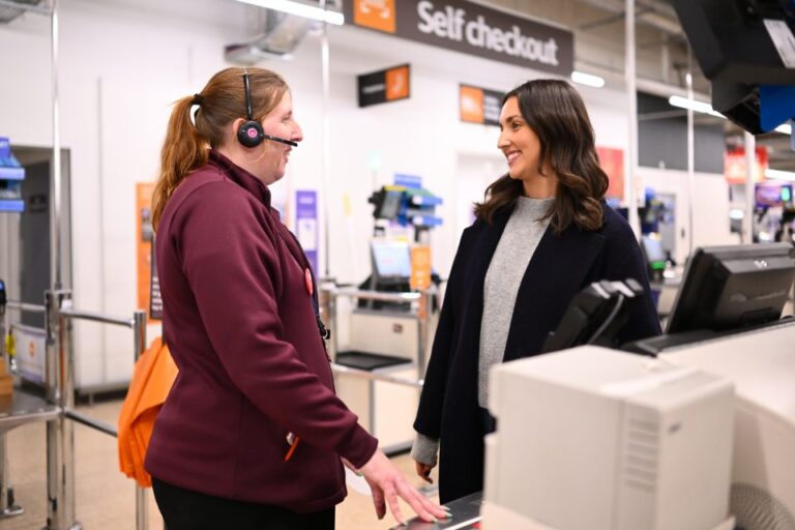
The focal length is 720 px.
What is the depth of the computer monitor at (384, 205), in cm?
577.3
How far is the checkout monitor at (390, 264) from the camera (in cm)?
526.2
